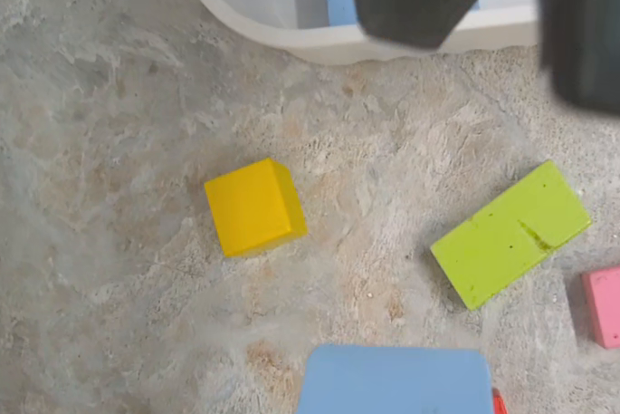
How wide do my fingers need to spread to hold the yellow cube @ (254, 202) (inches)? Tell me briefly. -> Width-wise, the yellow cube @ (254, 202) comes in at 1.3 inches.
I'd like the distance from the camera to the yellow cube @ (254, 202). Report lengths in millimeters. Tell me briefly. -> Relative to the camera, the yellow cube @ (254, 202) sits at a depth of 238 millimeters.
